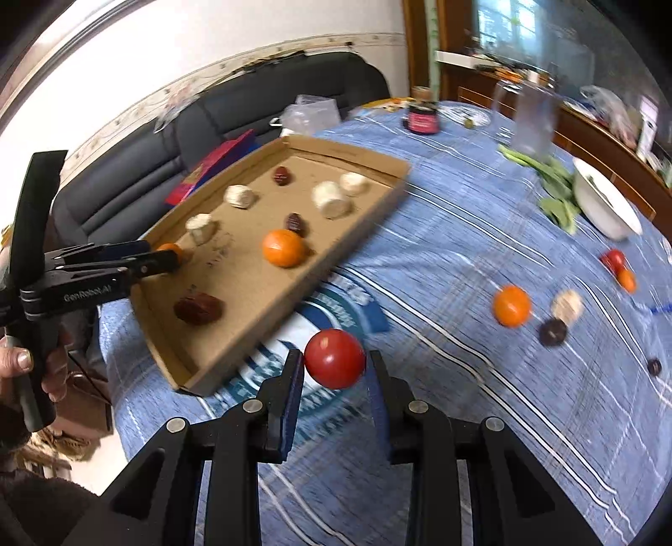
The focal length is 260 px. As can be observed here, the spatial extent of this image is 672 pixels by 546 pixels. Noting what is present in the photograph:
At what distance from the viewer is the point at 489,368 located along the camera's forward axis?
0.158 m

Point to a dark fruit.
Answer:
[552, 332]

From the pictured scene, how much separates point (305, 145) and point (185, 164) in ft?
2.793

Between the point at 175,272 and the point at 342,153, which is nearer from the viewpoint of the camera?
the point at 175,272

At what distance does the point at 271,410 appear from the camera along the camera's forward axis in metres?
0.077

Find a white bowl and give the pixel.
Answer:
(605, 206)

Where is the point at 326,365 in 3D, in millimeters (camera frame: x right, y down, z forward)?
(-2, 32, 106)

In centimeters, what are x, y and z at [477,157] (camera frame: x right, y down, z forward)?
(22.9, -20.8, 32.0)

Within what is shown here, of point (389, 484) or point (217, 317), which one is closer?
point (389, 484)

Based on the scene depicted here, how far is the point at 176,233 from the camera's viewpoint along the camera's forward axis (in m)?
0.279

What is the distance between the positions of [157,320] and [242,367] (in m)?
0.114

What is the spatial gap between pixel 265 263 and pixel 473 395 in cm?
20.9

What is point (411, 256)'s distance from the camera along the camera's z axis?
0.222 meters

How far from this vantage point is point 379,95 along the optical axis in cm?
104.0

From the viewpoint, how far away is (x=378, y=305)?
20.3cm

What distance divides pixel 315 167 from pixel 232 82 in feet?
3.236

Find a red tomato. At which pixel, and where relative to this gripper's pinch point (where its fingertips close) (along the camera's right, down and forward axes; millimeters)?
(334,358), offset (0, -8, -23)

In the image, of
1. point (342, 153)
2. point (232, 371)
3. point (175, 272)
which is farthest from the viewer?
point (342, 153)

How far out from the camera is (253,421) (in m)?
0.071

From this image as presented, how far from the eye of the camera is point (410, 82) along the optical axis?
1.062m

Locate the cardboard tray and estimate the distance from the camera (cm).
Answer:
(357, 157), 28.7 cm
